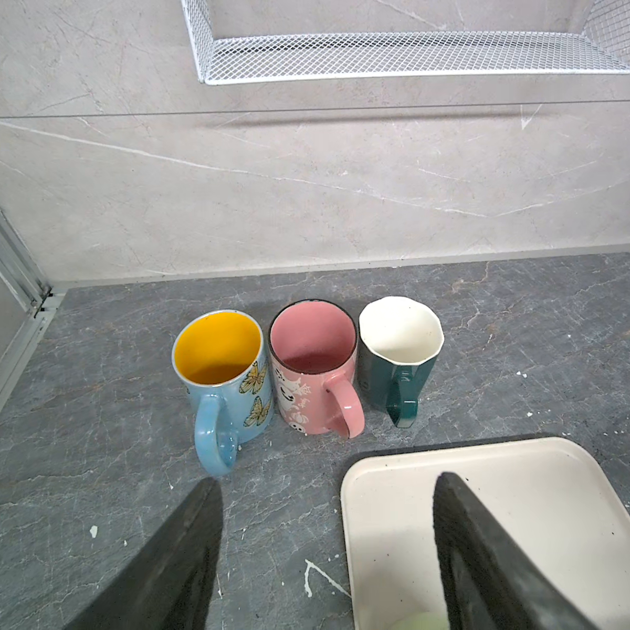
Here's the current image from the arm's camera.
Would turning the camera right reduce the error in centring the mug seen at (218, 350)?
no

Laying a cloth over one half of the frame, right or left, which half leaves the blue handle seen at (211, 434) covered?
left

